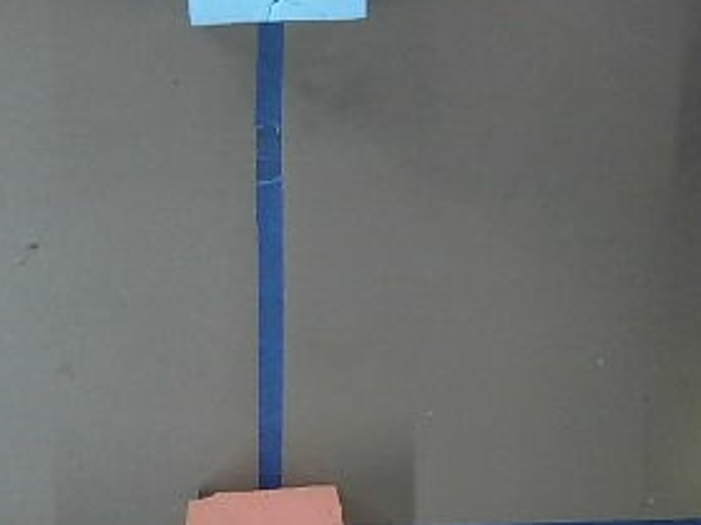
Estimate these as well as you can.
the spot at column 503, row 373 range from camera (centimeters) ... 49
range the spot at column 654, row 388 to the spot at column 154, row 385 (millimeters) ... 208
